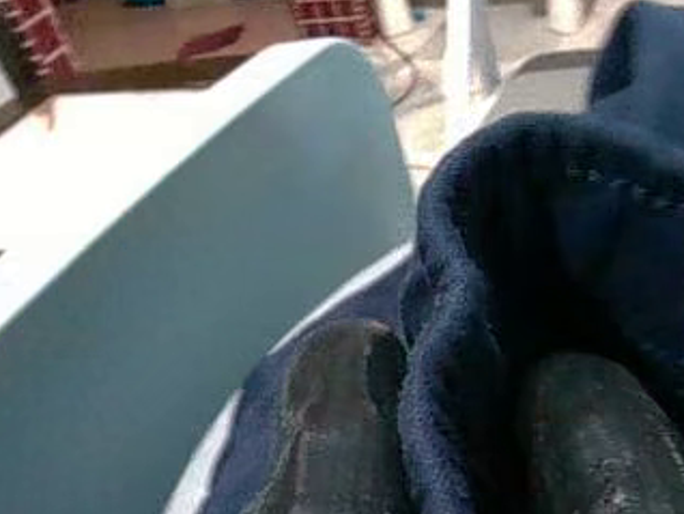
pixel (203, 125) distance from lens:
12.3 in
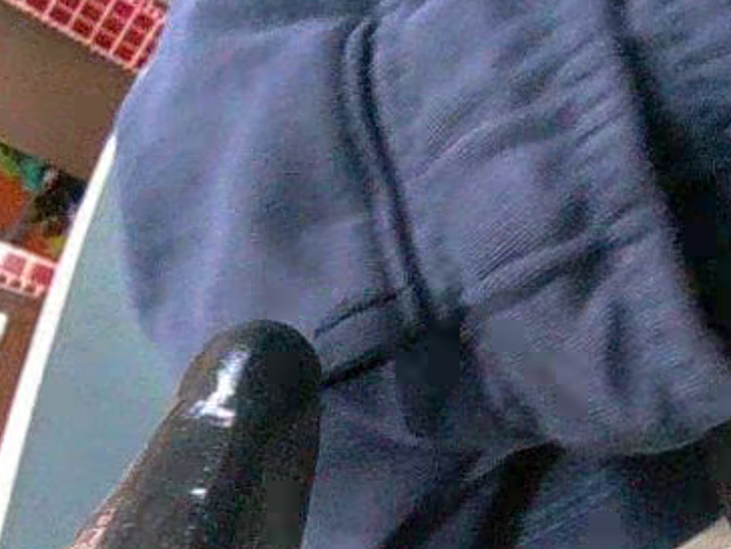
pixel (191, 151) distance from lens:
6.1 in
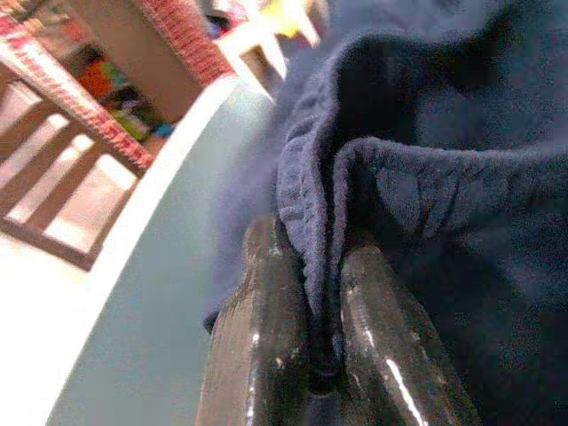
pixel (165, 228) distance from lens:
10.3 in
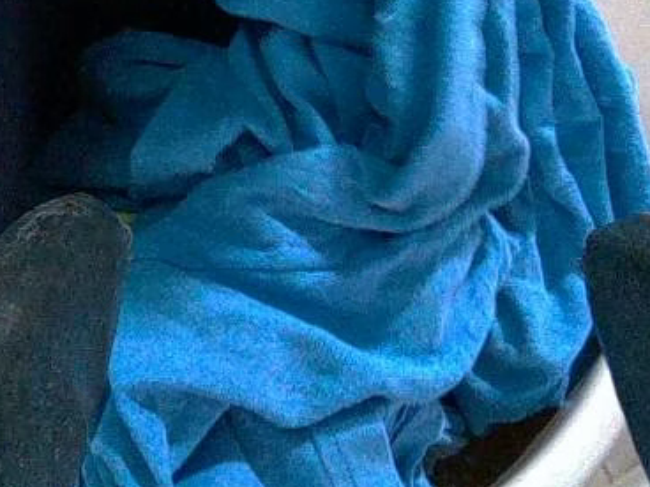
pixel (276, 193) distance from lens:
6.8 in
